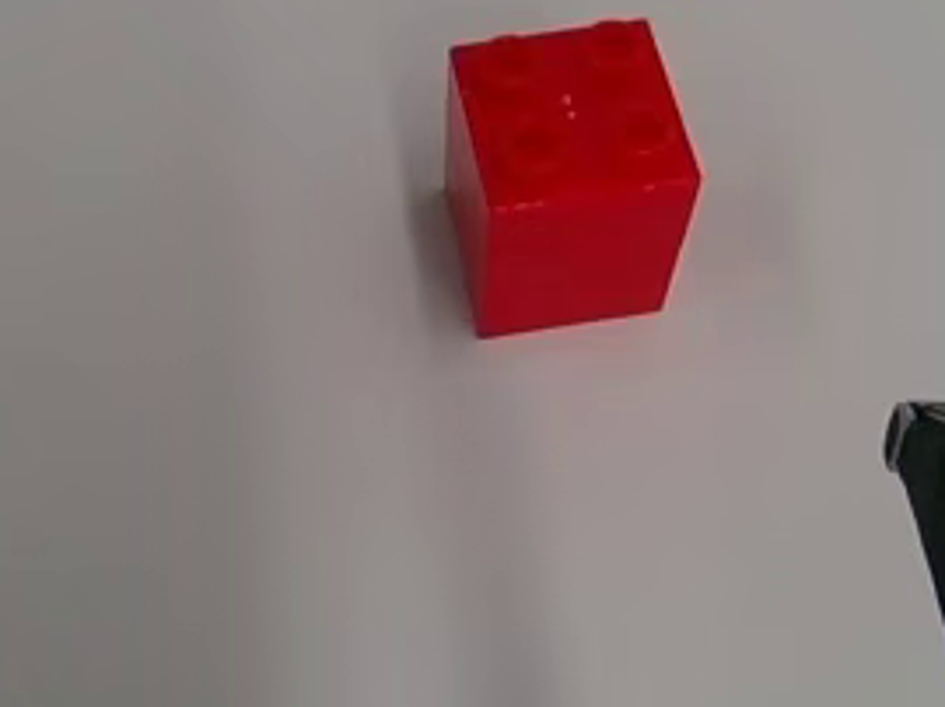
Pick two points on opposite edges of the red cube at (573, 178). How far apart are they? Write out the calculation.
Real span ≈ 4.6 cm
Endpoints: (552, 32), (594, 323)
Apparent span = √((594 - 552)² + (323 - 32)²) = 294 px
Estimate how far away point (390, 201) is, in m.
0.238
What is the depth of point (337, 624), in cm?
20.5
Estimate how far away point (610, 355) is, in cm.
22.2
